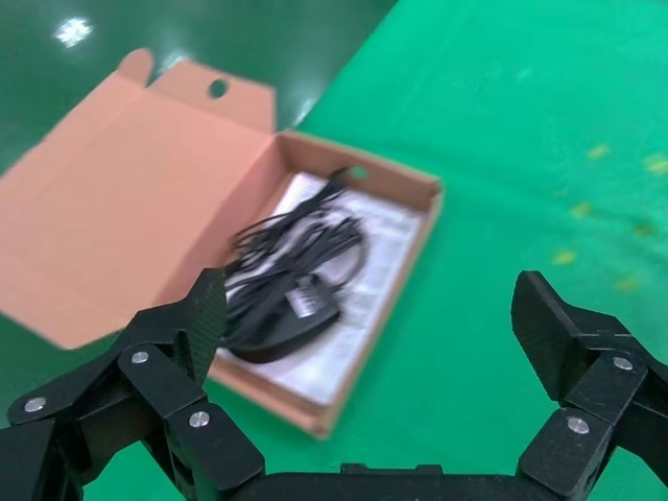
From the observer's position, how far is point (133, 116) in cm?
49.0

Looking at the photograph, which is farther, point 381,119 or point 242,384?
point 381,119

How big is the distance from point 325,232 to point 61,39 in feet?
1.726

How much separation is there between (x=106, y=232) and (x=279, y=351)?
0.194 metres

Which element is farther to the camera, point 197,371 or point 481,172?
point 481,172

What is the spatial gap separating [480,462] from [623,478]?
0.097 metres

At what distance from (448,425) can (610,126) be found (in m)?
0.347

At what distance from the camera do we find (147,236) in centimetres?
40.9

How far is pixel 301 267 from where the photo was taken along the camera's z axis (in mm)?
414

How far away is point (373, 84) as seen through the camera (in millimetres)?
533

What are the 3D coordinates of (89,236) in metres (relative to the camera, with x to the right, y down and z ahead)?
(-0.223, -0.013, 0.418)

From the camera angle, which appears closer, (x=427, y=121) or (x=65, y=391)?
(x=65, y=391)

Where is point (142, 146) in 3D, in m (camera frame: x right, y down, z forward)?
(-0.194, -0.105, 0.465)

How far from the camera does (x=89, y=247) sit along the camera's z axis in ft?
1.347

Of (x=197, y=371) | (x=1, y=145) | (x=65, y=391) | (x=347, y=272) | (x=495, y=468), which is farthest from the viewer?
(x=1, y=145)

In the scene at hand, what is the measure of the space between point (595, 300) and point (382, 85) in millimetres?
326

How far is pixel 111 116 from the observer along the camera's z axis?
1.626 feet

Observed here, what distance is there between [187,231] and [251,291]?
7.9cm

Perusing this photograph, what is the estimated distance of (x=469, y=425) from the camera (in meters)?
0.342

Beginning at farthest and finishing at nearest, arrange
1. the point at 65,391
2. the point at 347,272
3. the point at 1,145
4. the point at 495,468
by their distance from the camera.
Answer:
the point at 1,145 → the point at 347,272 → the point at 495,468 → the point at 65,391

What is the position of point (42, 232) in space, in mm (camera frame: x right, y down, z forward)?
(-271, -17, 426)

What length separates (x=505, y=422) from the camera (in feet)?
1.113

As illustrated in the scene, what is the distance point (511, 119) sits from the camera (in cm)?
48.0
